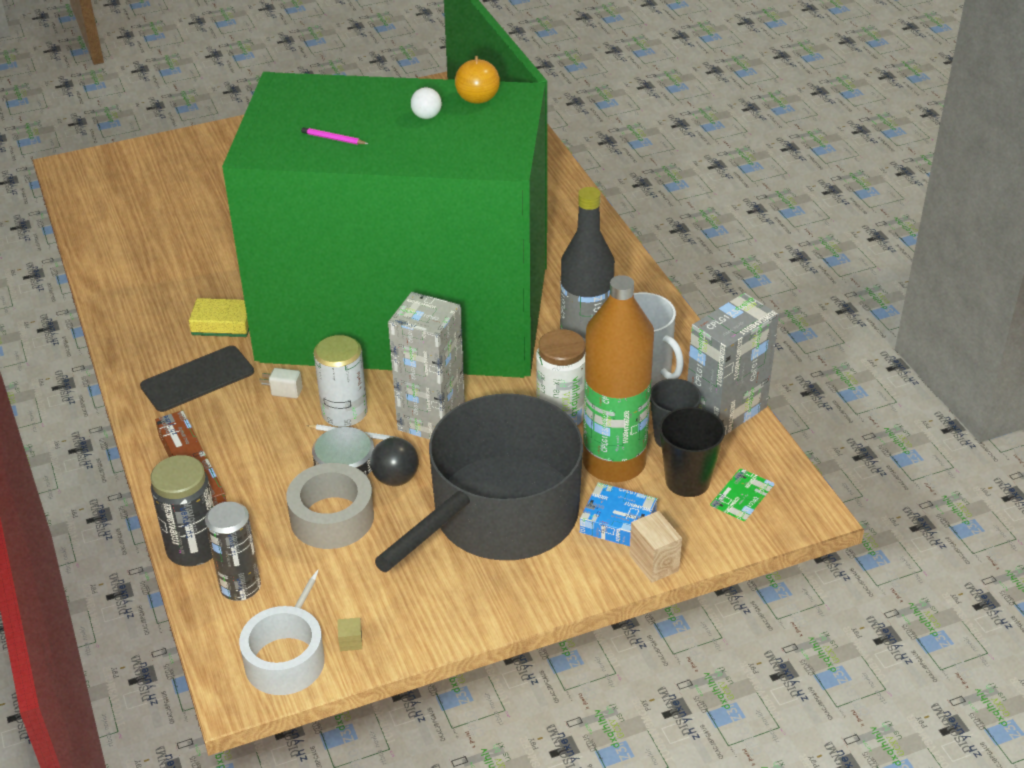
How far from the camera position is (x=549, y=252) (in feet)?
8.173

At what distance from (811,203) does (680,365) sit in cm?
212.5

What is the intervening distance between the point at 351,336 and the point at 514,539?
452 mm

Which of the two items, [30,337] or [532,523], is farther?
[30,337]

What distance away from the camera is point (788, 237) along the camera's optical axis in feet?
13.324

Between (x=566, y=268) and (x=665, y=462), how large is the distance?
1.022 feet

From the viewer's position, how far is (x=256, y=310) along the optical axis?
2227 mm

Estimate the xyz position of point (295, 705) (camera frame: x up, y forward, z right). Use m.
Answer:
(-0.383, 1.828, -0.258)

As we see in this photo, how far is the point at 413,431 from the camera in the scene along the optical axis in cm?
216.9

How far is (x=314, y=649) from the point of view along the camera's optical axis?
1.830 metres

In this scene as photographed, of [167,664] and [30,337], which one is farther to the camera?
[30,337]

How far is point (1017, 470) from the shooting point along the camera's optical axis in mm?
3403

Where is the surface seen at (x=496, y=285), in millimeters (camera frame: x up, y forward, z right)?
(138, 2152, -22)

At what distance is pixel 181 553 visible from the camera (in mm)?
1971

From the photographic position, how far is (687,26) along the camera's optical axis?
4.915 m

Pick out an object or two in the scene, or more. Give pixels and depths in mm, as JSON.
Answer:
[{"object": "bottle", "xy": [585, 267], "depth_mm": 2134}]

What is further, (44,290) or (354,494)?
(44,290)

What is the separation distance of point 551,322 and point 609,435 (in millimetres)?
362
